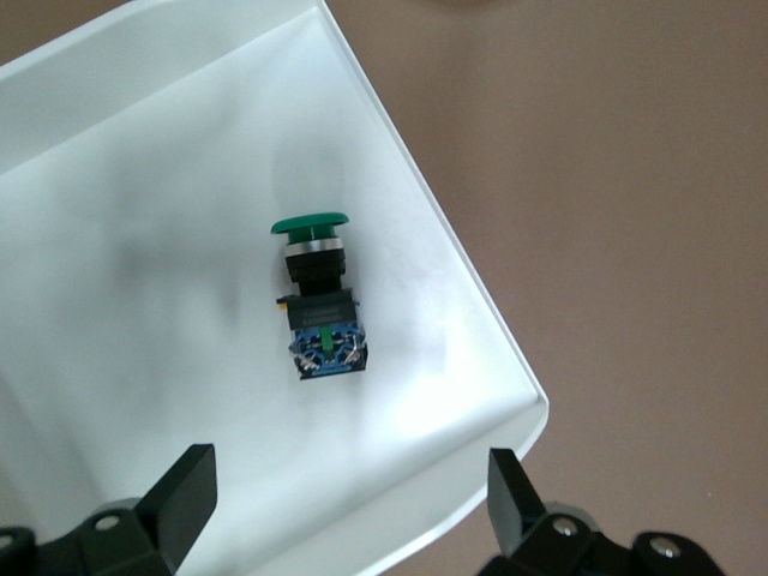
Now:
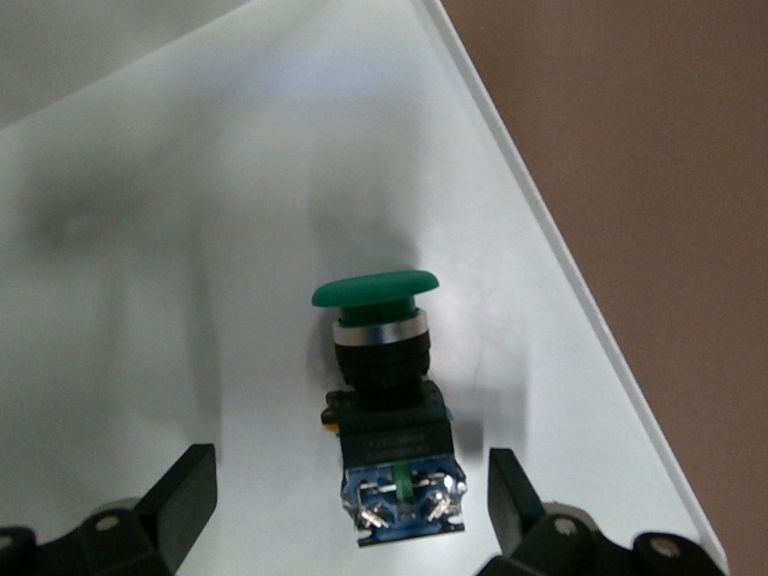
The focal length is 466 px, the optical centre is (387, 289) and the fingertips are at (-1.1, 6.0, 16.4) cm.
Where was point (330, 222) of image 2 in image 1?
[285, 190]
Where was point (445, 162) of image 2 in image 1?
[359, 148]
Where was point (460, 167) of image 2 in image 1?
[368, 151]
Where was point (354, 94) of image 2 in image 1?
[299, 106]
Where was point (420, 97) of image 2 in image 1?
[342, 107]
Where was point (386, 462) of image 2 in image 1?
[316, 326]
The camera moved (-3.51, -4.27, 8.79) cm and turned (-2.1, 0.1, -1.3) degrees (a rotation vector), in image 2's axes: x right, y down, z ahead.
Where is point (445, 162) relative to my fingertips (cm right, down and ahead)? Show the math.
Match in image 1: (359, 148)
Lens distortion: small
With the camera's turn undone = (359, 148) rotated by (2.1, -0.1, 1.3) degrees = (361, 129)
Shift in x = 361 - 445 = -84 px
Pixels from centre = 361 - 387 = -26 px
Depth = (focal length * move right - pixels from centre * move ahead) / shift = (466 * (-3.51) - (-26) * 8.79) / (-84) = (-1635.66 - (-228.54)) / (-84) = -1407.12 / (-84) = 16.8 cm
Right of the camera = (x - centre x) * depth / focal length = (445 - 387) * 16.8 / 466 = 2.1 cm
Down from the camera = (y - centre y) * depth / focal length = (162 - 289) * 16.8 / 466 = -4.6 cm
From the fingertips = (right, down, depth) - fingertips = (2.1, -4.6, 16.8) - (-1.1, 6.0, 16.4) = (3.2, -10.6, 0.4) cm
If I closed now, would that point be between the fingertips? no
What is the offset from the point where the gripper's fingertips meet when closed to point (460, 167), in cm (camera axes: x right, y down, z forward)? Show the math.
Match in image 1: (368, 151)
Lens distortion: small
With the camera's turn undone = (368, 151) rotated by (2.1, -0.1, 1.3) degrees = (370, 132)
Shift in x = 370 - 460 = -90 px
Pixels from centre = 370 - 387 = -17 px
Depth = (focal length * move right - pixels from centre * move ahead) / shift = (466 * (-3.51) - (-17) * 8.79) / (-90) = (-1635.66 - (-149.43)) / (-90) = -1486.23 / (-90) = 16.5 cm
Right of the camera = (x - centre x) * depth / focal length = (460 - 387) * 16.5 / 466 = 2.6 cm
Down from the camera = (y - centre y) * depth / focal length = (167 - 289) * 16.5 / 466 = -4.3 cm
From the fingertips = (right, down, depth) - fingertips = (2.6, -4.3, 16.5) - (-1.1, 6.0, 16.4) = (3.7, -10.3, 0.1) cm
If I closed now, would that point be between the fingertips? no
